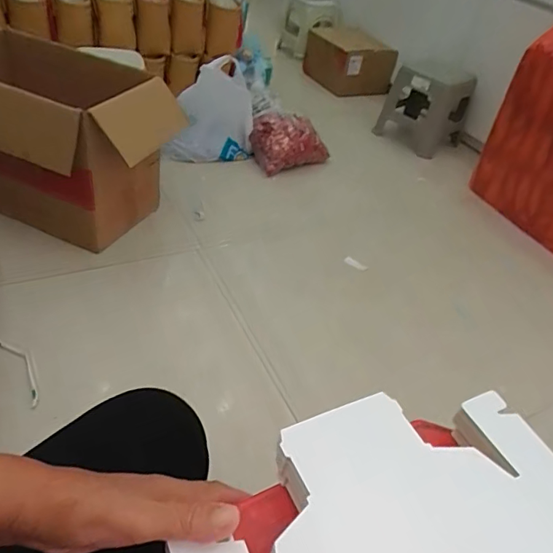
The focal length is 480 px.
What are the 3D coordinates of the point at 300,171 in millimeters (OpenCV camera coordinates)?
(92, -396, 1832)

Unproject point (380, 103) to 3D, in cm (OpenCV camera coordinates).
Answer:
(47.2, -78.4, 219.4)

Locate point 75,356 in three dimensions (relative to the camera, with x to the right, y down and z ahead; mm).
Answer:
(-534, 213, 1286)

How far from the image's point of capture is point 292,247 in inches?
60.08

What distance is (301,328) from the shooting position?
1.464 meters

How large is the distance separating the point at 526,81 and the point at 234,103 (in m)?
0.945

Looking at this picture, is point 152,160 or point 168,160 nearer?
point 152,160

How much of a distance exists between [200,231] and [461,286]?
0.794m

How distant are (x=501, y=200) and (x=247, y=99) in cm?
96.0

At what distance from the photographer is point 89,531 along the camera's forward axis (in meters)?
0.314

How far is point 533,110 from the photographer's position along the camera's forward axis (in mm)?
1561

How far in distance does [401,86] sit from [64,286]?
1546 mm

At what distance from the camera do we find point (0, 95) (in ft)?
3.597

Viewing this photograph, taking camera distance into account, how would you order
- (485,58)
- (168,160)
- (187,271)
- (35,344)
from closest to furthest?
(35,344), (187,271), (168,160), (485,58)

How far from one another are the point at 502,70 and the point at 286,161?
0.916 metres

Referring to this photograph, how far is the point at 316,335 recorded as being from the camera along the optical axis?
1.456 m

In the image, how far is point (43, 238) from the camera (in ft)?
4.537

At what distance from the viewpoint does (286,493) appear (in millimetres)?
401

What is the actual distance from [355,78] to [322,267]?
1.222 meters

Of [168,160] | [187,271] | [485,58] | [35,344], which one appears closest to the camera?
[35,344]

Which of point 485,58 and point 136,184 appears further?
point 485,58

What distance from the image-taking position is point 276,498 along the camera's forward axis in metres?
0.396

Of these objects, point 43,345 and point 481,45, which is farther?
point 481,45
